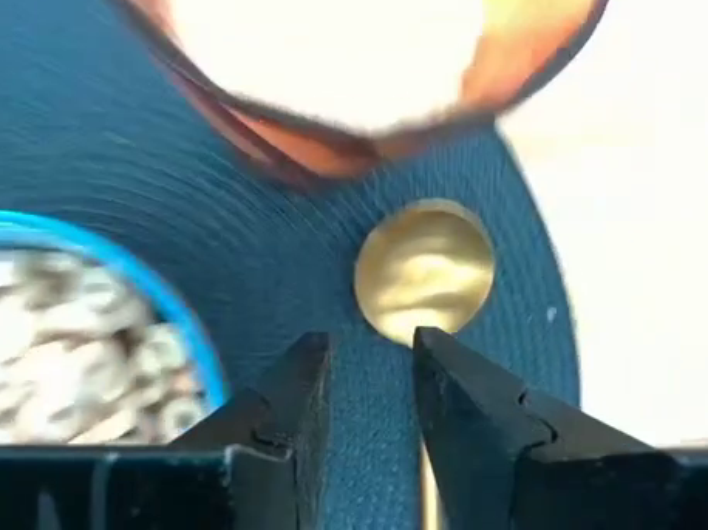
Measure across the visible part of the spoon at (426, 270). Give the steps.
True span: about 5.3 cm
Endpoints: (358, 305), (488, 240)
Span in pixels = sqrt((488 - 358)^2 + (305 - 240)^2) = 145 px
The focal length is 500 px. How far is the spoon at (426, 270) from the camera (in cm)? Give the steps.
Distance from the camera = focal length * true span / span in pixels = 500 * 5.3 / 145 = 18.3 cm
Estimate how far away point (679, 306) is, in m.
0.208
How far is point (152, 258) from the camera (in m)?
0.179
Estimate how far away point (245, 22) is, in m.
0.188
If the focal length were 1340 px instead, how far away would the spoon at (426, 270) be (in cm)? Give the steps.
Distance from the camera = focal length * true span / span in pixels = 1340 * 5.3 / 145 = 49.0 cm
